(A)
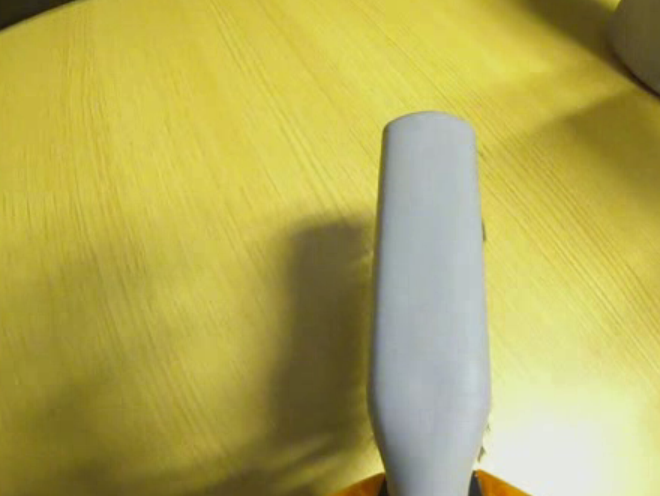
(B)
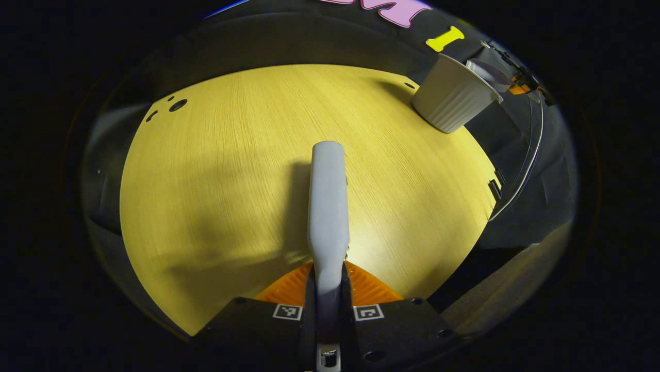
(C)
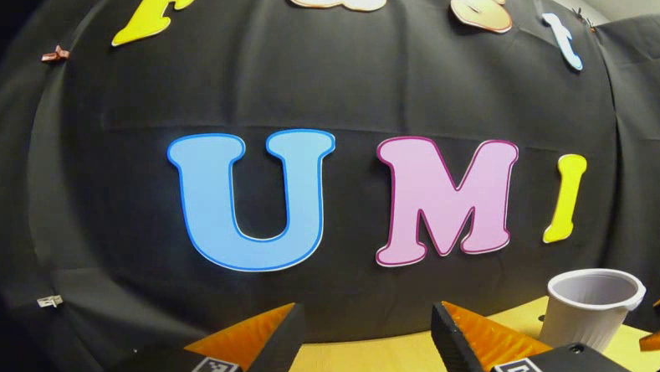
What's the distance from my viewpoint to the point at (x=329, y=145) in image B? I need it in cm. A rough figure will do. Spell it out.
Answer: Seventeen centimetres.
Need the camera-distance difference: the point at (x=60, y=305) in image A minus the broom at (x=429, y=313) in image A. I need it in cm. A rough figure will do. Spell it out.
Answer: Eleven centimetres.
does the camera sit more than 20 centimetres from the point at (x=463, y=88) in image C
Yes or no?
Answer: Yes.
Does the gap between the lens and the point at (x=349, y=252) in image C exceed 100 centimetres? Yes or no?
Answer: No.
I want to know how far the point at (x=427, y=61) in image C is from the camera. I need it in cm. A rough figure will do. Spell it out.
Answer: Fifty centimetres.
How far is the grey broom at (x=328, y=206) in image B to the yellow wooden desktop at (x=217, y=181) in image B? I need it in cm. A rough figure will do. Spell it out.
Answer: Seventeen centimetres.
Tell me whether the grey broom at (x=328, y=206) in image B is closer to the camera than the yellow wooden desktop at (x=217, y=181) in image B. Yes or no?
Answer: Yes.
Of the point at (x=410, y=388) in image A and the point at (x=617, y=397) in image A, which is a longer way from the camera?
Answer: The point at (x=617, y=397) in image A.
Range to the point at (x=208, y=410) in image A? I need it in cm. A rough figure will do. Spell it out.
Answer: Twenty-one centimetres.
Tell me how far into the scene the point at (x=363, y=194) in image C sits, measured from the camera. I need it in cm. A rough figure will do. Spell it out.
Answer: Fifty-one centimetres.
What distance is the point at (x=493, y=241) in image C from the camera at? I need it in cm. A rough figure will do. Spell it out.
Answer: Fifty-five centimetres.
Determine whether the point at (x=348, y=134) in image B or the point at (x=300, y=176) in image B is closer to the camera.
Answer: The point at (x=300, y=176) in image B.
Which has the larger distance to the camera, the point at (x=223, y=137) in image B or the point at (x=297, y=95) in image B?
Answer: The point at (x=297, y=95) in image B.
